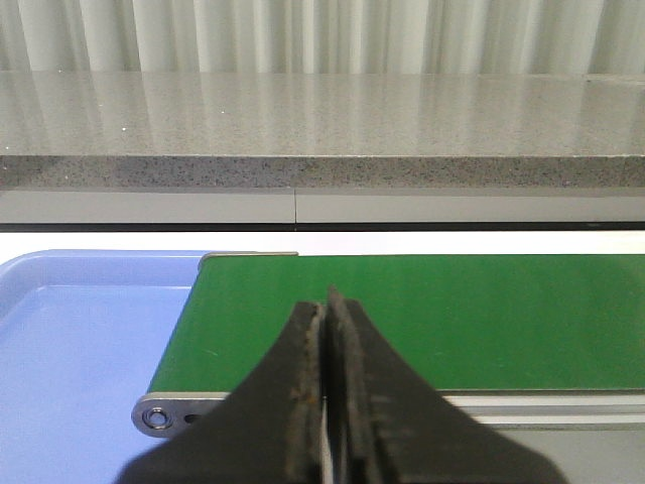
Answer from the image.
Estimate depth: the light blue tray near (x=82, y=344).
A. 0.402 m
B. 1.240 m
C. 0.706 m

A

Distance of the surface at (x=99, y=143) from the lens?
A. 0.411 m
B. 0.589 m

B

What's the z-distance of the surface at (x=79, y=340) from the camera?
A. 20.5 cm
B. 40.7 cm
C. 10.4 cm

B

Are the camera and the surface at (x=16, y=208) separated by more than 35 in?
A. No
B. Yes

A

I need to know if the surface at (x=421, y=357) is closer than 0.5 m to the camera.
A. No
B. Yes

B

